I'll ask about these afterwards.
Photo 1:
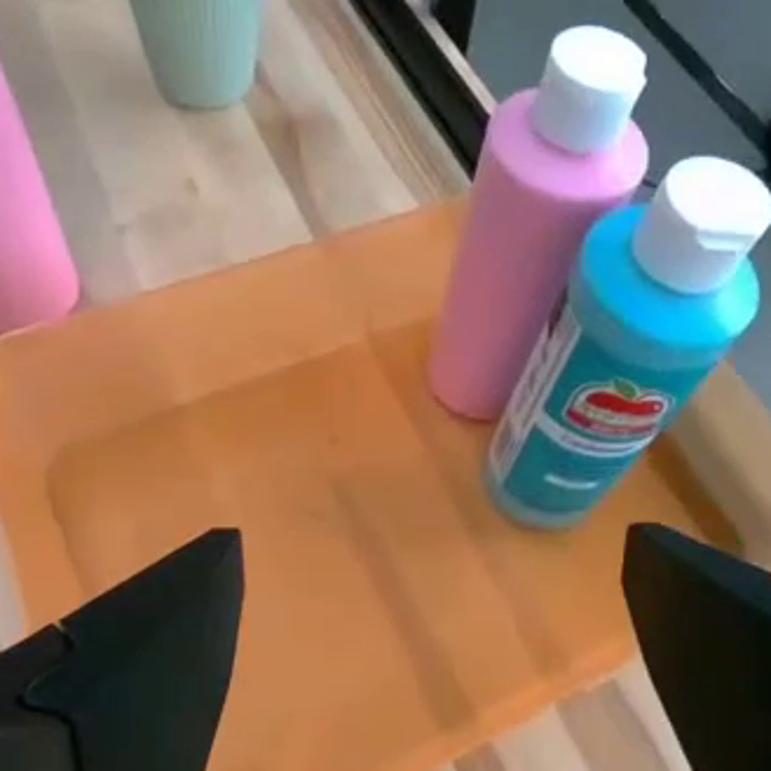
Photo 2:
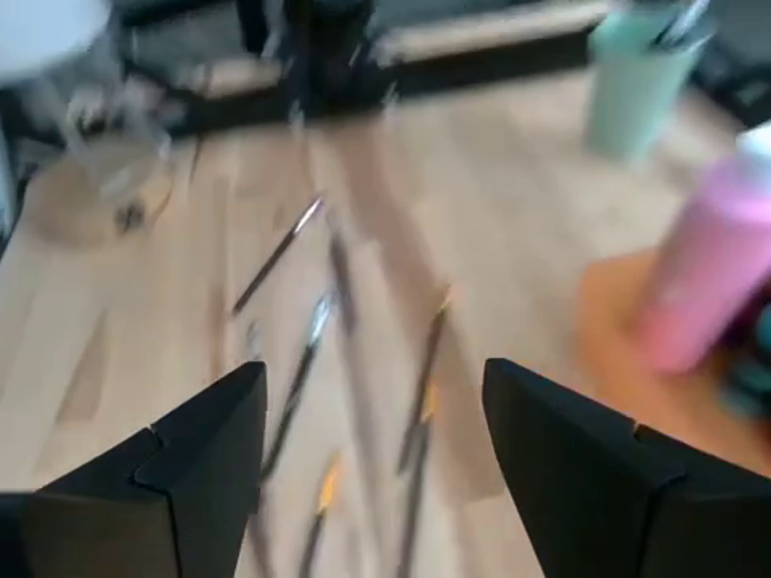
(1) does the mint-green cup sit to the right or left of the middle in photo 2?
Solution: Right.
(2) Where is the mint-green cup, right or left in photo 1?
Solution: Left.
